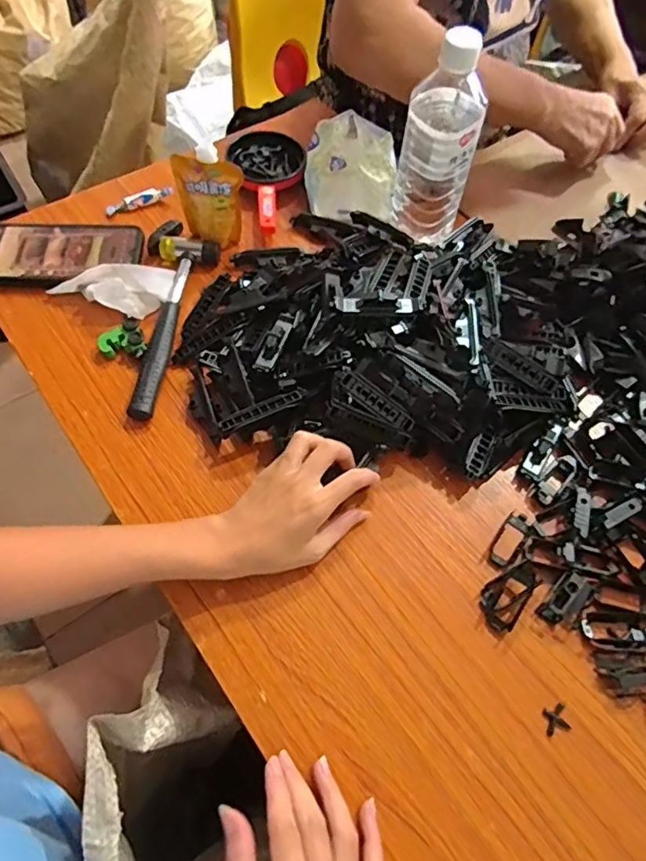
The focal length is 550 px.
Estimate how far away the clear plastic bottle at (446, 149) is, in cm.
53.6
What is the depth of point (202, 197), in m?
0.556
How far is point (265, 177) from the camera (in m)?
0.621
